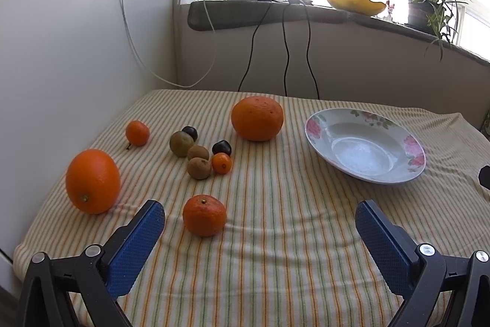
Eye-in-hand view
width of the large orange at 257,117 (mm)?
~74 mm.
Estimate, in the real 3D scene, the distance from the large orange at 257,117 to the brown kiwi at 197,167. I need it in mm.
~107 mm.
distance from camera to the large orange at 257,117 (mm)?
~307 mm.
